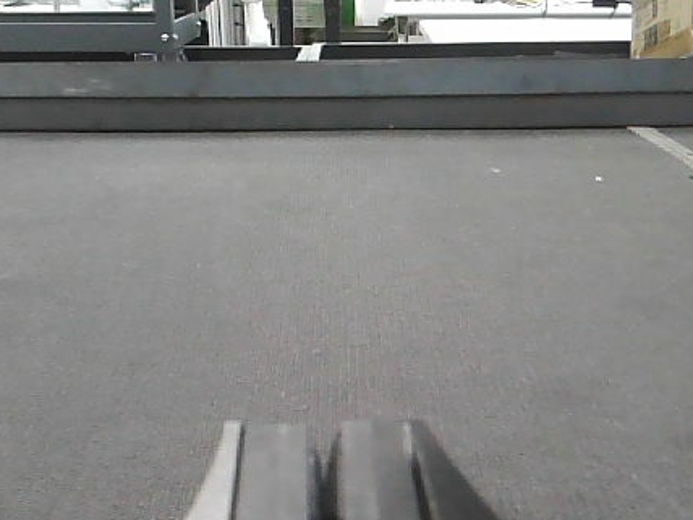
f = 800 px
The depth of point <232, 460> is 10.2cm.
Of point <190, 107> and point <518, 381>, the one in front from the camera's view is point <518, 381>.
distance from point <232, 460> to point <222, 83> is roughly 86.1cm
The Euclidean distance from point <518, 381> to point <460, 232> measures 22.2cm.
From the camera's viewpoint, the closer of point <4, 46> and point <499, 316> is point <499, 316>.
Comparing point <460, 232> and point <222, 83>, the smaller distance from the camera belongs to point <460, 232>.
